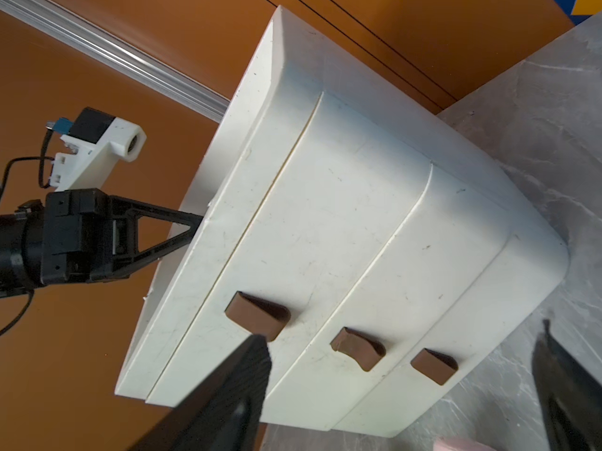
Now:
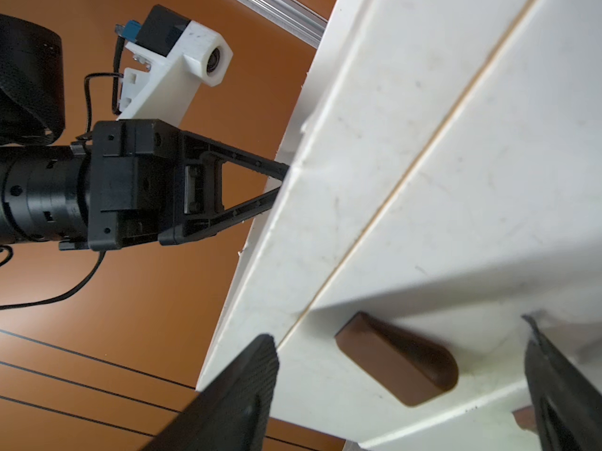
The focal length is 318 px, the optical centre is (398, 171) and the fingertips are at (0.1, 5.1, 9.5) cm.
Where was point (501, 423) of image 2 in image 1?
[328, 356]
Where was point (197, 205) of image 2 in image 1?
[121, 248]
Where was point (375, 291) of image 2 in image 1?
[243, 282]
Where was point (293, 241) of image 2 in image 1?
[203, 253]
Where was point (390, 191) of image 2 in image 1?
[246, 227]
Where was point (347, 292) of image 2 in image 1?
[230, 279]
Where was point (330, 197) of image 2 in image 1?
[221, 232]
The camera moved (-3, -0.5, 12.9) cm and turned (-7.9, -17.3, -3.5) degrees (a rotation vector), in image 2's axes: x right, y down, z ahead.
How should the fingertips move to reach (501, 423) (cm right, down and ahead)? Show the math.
In image 1: (328, 356)
Lens distortion: small
Corrected for the turn = (328, 356) rotated by (7.9, 17.3, 3.5) degrees = (418, 296)
Parallax in y = 296 - 423 = -127 px
Pixels from centre = 296 - 171 = 125 px
Depth = (focal length * move down - pixels from centre * move ahead) / parallax = (318 * (-0.5) - 125 * 12.9) / (-127) = (-159 - 1612.5) / (-127) = -1771.5 / (-127) = 13.9 cm
Right of the camera ~ 4.5 cm
Down from the camera ~ 10.3 cm
From the fingertips = (right, down, depth) - fingertips = (4.5, 10.3, 13.9) - (0.1, 5.1, 9.5) = (4.4, 5.2, 4.4) cm
Between the fingers? no
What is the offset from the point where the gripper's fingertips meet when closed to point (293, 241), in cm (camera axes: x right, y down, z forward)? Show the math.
In image 1: (203, 253)
Lens distortion: small, but non-square pixels can throw off triangulation
Depth by eye ~ 9.9 cm
Right of the camera ~ -3.3 cm
Down from the camera ~ 2.0 cm
From the fingertips = (right, down, depth) - fingertips = (-3.3, 2.0, 9.9) - (0.1, 5.1, 9.5) = (-3.4, -3.1, 0.4) cm
Between the fingers? no
